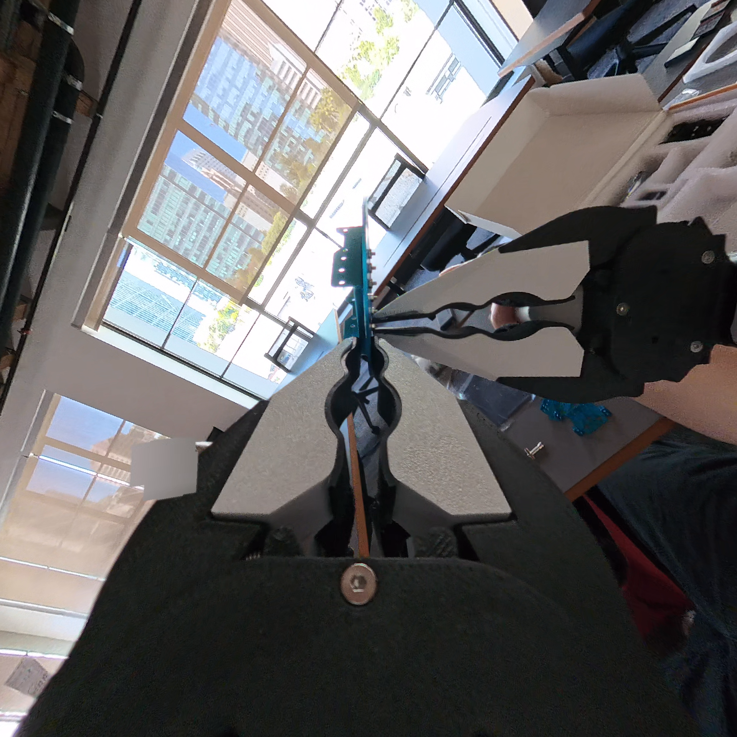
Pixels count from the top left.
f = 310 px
Prompt: What is the true 3D distance from the spot at <691, 243> to the blue disc @ <364, 303>?
Options: 0.31 m | 0.15 m
Response: 0.15 m

Prompt: Which one's nearer, the spot at <456, 533> or the blue disc @ <364, 303>?
Options: the spot at <456, 533> | the blue disc @ <364, 303>
Response: the spot at <456, 533>

Prompt: Range to the spot at <691, 243>?
Options: 0.14 m | 0.02 m | 0.07 m | 0.04 m
Response: 0.14 m

Prompt: For the spot at <270, 321> and the spot at <389, 547>, how much farther from the camera is the first?
Options: 2.99 m | 1.50 m
Response: 2.99 m

Prompt: How far away from the viewer does the spot at <9, 432> sit?
Options: 2.63 m | 1.19 m | 1.77 m | 3.90 m
Response: 3.90 m

Prompt: Depth reading at the spot at <190, 176>?
Options: 3.22 m | 2.24 m
Response: 3.22 m

